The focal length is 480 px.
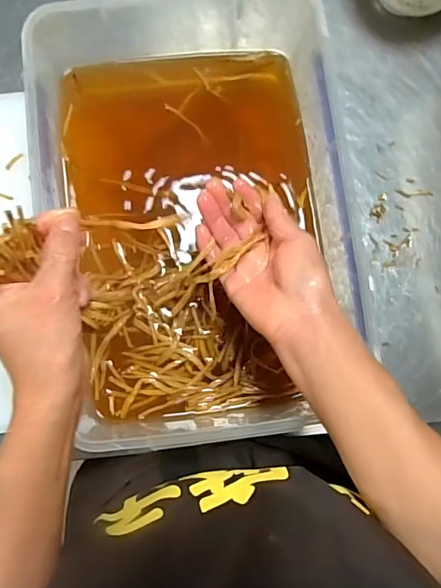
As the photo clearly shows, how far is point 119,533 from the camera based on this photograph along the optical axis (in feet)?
1.006

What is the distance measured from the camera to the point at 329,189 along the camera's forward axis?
427 millimetres

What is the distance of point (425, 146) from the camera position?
55.1cm

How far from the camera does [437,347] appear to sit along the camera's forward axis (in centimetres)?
52.4

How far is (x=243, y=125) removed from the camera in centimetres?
49.6

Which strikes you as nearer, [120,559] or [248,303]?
[120,559]

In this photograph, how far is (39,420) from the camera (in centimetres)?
27.1

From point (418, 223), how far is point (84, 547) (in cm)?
44.5

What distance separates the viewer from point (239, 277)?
37.5 centimetres

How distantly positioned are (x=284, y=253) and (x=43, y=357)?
17.7 cm

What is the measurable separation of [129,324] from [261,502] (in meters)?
0.208

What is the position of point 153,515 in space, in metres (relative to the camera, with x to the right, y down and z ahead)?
(-0.045, 0.148, 0.317)

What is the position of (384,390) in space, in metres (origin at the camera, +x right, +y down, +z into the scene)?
(0.105, 0.062, 0.313)

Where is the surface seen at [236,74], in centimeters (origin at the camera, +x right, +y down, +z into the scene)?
(1.5, -21.6, 48.4)

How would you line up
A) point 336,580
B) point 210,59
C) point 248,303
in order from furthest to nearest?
1. point 210,59
2. point 248,303
3. point 336,580

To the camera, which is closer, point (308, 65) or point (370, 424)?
point (370, 424)

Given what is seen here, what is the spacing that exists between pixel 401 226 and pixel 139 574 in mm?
424

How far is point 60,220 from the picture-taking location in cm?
29.3

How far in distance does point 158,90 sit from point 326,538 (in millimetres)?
408

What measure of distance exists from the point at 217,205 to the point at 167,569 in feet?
0.828

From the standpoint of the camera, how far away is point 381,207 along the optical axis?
0.531 metres

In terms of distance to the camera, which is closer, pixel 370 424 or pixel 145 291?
pixel 370 424

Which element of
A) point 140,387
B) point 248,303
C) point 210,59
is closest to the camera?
point 248,303
